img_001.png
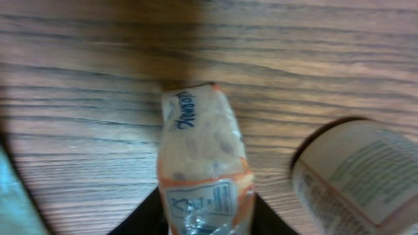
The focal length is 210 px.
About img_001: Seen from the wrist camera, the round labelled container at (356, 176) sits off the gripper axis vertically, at 8 mm up.
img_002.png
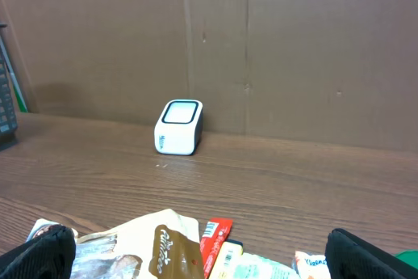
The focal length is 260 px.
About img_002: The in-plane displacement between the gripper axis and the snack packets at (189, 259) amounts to 14 mm left and 161 mm down.
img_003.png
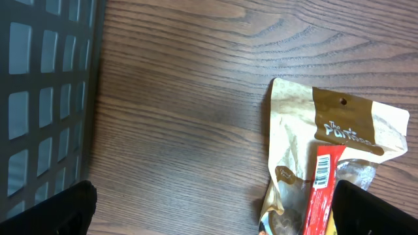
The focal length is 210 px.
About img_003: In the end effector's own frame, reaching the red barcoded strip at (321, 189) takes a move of 49 mm right, 5 mm up and 3 mm back.
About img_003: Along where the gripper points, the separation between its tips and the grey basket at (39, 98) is 55 mm.
